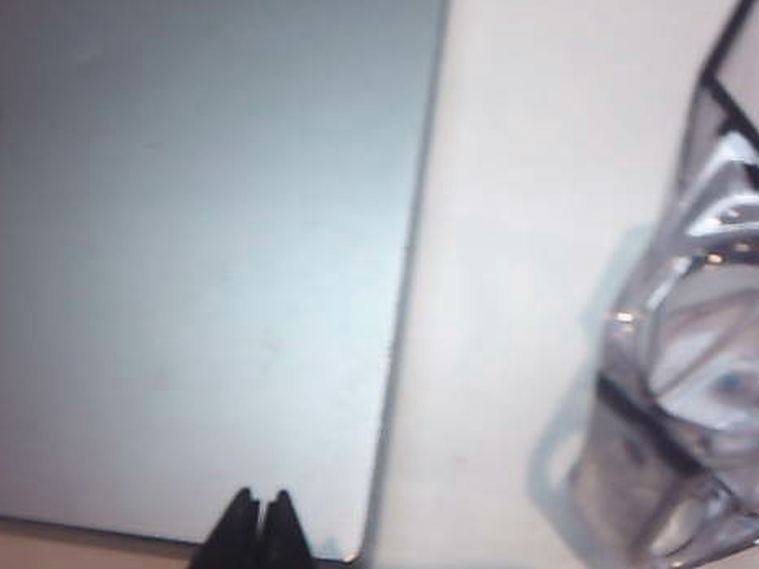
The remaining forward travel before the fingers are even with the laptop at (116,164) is 14.1 cm.
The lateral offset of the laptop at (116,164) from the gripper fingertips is 6.1 cm to the left.
